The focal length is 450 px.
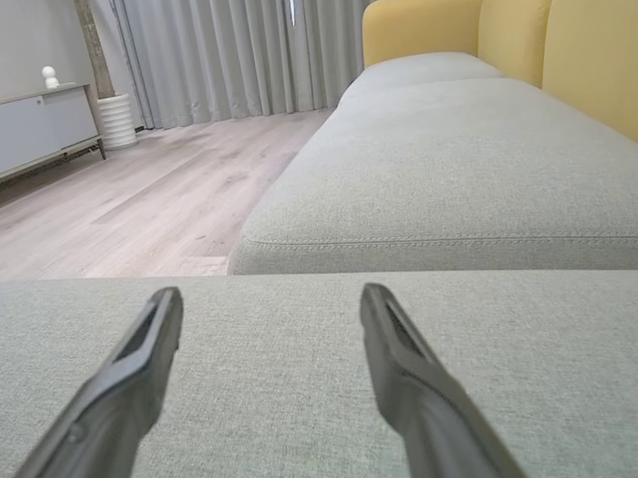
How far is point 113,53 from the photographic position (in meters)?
3.494

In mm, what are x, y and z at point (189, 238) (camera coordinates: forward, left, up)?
(1442, 428, 1)

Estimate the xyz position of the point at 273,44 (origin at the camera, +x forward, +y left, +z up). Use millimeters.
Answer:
(3434, 349, 1468)

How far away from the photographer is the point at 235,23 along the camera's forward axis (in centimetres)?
341.7

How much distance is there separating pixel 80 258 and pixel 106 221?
0.352m

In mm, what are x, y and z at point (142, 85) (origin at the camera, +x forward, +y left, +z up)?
(3702, 1501, 1308)

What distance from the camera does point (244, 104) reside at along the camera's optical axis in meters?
3.650

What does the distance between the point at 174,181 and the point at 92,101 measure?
115.2 cm

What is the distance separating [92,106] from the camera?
108.40 inches

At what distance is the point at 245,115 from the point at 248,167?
64.38 inches

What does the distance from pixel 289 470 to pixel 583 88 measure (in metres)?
1.108

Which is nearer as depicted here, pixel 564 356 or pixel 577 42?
pixel 564 356

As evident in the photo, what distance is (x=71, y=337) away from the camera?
0.961ft

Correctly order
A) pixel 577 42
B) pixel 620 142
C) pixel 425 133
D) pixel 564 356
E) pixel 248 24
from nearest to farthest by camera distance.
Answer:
1. pixel 564 356
2. pixel 620 142
3. pixel 425 133
4. pixel 577 42
5. pixel 248 24

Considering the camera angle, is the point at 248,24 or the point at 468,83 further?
the point at 248,24

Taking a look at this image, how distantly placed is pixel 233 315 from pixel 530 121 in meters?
0.691

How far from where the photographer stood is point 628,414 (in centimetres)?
20.0

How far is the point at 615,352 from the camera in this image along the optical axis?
0.241m

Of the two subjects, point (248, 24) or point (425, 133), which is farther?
point (248, 24)

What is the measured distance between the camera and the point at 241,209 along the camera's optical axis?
1.645 metres

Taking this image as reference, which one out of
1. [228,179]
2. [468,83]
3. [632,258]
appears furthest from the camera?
[228,179]

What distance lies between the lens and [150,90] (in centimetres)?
370.7

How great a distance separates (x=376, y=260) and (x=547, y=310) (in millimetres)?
257
